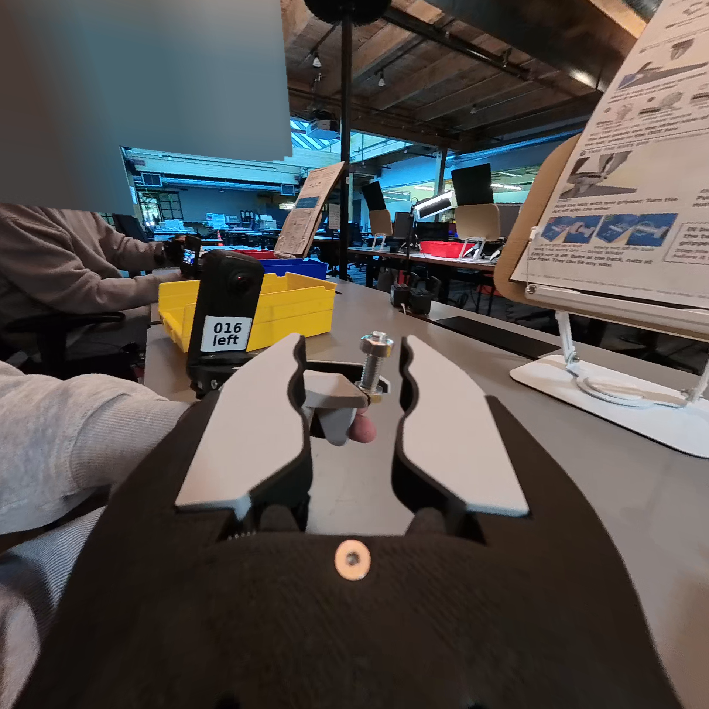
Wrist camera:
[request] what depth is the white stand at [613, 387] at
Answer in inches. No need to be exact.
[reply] 16 in
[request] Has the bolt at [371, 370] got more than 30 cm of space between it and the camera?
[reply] no
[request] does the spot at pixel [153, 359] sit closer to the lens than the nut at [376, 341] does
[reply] no
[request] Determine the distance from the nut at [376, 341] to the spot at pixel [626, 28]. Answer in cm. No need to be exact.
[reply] 538 cm
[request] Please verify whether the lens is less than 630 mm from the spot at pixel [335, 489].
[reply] yes
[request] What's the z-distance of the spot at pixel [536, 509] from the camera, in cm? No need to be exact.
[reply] 6 cm
